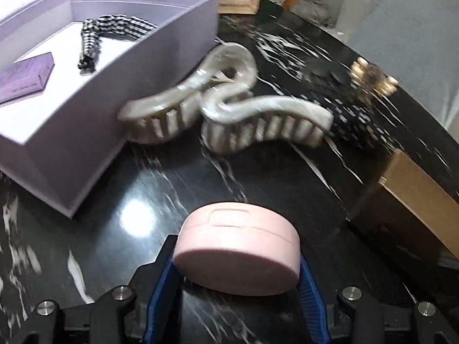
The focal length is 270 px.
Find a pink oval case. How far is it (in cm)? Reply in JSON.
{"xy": [238, 246], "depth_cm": 8.1}
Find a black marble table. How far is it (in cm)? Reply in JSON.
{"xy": [20, 236], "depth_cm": 11.4}
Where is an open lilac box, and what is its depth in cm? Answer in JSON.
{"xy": [63, 123], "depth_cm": 10.3}
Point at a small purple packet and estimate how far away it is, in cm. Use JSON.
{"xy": [15, 80], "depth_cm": 16.6}
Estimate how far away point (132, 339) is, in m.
0.061
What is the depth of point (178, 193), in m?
0.147
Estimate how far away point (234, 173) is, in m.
0.160
